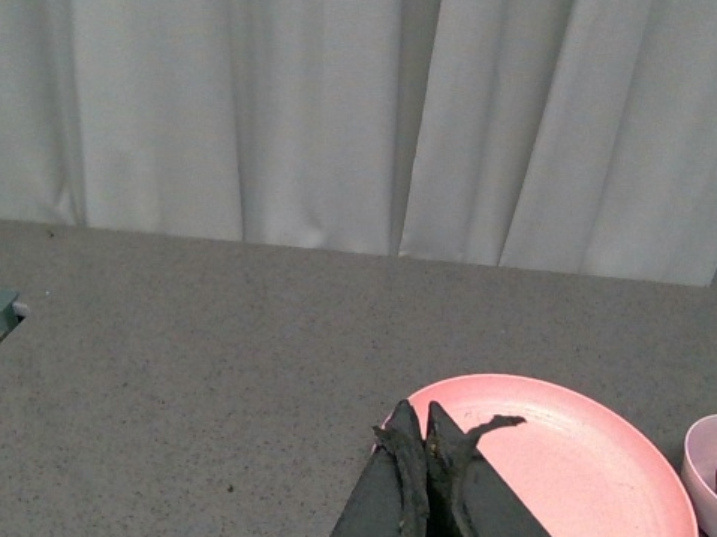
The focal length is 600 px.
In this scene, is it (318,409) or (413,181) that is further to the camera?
(413,181)

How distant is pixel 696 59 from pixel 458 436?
66.6 centimetres

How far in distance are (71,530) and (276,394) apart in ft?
0.622

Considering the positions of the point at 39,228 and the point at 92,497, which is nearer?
the point at 92,497

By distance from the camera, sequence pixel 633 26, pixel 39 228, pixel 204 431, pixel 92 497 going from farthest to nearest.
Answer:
pixel 39 228, pixel 633 26, pixel 204 431, pixel 92 497

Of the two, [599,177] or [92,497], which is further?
[599,177]

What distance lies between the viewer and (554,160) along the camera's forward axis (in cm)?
66.8

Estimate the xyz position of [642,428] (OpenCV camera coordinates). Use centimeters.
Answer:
(24.7, 13.9, 50.9)

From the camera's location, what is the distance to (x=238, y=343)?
22.63 inches

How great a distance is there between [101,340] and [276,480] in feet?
0.811

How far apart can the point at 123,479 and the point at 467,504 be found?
0.416 metres

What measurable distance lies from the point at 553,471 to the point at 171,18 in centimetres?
57.2

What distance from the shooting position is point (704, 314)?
688mm

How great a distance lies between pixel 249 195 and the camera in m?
0.738

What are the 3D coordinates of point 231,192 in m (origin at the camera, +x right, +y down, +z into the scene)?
(-0.154, -0.091, 0.730)

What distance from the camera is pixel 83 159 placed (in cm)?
72.7

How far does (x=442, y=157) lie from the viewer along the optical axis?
677 mm

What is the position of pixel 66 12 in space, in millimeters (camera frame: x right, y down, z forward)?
(-309, -271, 647)

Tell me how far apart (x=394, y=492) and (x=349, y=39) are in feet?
2.017

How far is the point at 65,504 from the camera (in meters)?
0.401

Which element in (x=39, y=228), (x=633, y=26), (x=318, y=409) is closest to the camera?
(x=318, y=409)

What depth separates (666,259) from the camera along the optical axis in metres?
0.727

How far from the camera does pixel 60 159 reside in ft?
2.442
